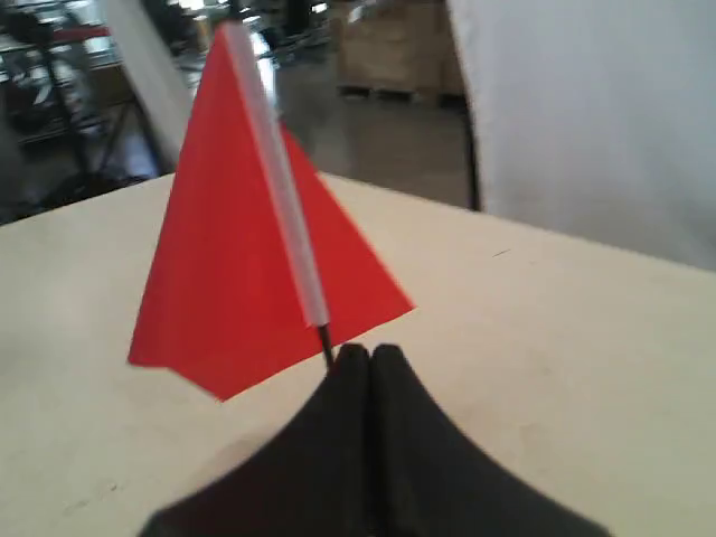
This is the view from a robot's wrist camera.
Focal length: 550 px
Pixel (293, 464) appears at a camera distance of 7.0 cm.
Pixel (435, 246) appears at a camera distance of 55.7 cm.
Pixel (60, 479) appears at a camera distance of 33.4 cm.
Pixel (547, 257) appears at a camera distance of 52.1 cm.
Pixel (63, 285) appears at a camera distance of 55.6 cm.
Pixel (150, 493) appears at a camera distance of 31.8 cm.
